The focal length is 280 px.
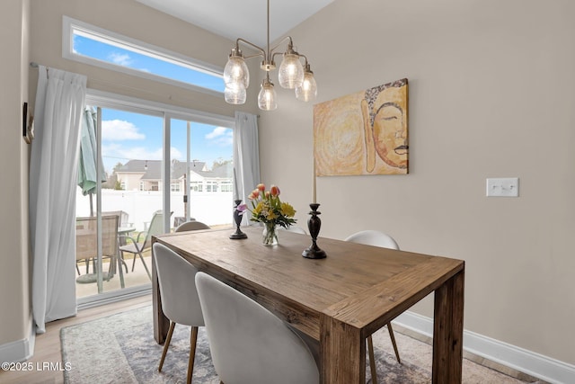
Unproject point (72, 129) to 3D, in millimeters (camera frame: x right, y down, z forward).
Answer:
(-1886, -551, 2428)

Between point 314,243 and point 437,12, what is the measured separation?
1.98 metres

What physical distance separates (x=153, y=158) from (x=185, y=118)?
606 mm

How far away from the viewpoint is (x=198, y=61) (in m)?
3.30

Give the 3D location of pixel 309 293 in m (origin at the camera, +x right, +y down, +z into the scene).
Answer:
(0.08, 0.35, 0.96)

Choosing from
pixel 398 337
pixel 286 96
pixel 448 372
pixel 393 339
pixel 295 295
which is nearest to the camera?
pixel 295 295

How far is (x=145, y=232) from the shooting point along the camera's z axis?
307 centimetres

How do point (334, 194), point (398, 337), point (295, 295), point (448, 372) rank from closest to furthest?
point (295, 295)
point (448, 372)
point (398, 337)
point (334, 194)

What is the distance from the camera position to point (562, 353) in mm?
1591

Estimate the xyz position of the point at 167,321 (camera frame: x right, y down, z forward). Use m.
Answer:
(-0.89, 0.96, 2.05)

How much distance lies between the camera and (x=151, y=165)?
309cm

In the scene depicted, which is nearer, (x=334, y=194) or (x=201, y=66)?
(x=334, y=194)

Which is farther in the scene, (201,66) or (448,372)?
(201,66)

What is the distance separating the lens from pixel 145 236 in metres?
3.07

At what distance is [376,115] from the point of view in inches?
94.3

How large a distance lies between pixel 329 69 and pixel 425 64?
3.20 feet

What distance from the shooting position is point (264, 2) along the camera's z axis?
9.21ft

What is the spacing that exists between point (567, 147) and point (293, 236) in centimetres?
170

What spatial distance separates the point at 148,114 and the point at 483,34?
309 cm

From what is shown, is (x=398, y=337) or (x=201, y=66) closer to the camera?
(x=398, y=337)

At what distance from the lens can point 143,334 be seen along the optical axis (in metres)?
2.15

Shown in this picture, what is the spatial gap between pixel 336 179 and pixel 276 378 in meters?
2.09

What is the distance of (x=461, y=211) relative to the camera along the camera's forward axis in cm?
196
